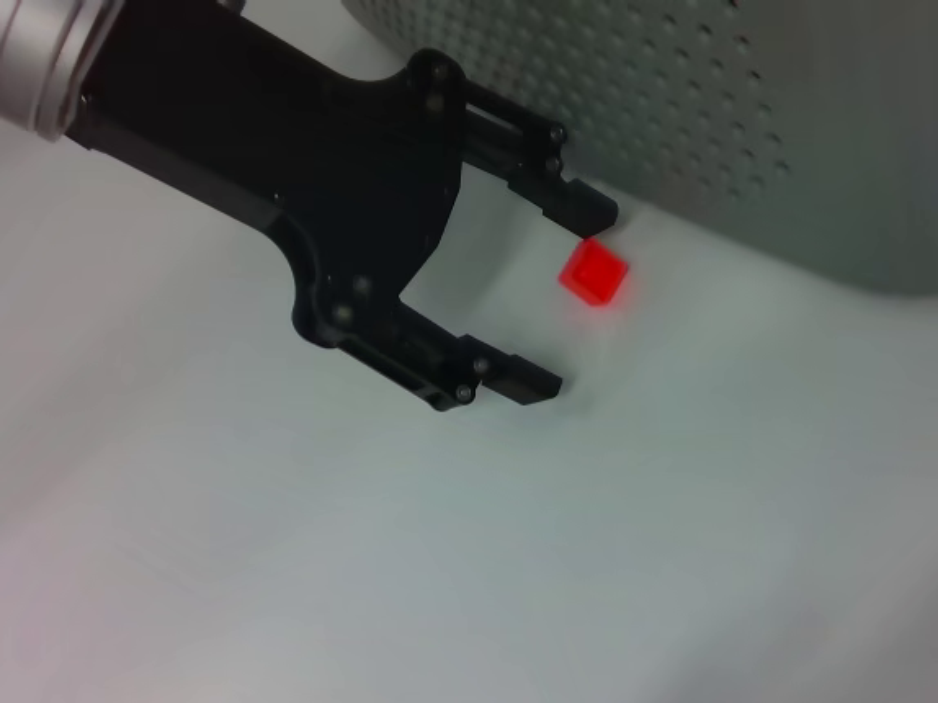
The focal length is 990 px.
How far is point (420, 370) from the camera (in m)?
0.26
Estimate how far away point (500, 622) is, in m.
0.29
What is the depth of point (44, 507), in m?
0.39
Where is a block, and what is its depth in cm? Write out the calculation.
Pixel: (590, 272)
Opposite edges: (576, 297), (612, 250)
Apparent size = √((612 − 576)² + (297 − 250)²) = 59 px
Actual size ≈ 1.9 cm
Depth = focal length × actual size ÷ apparent size = 990 × 1.9 ÷ 59 = 31.9 cm
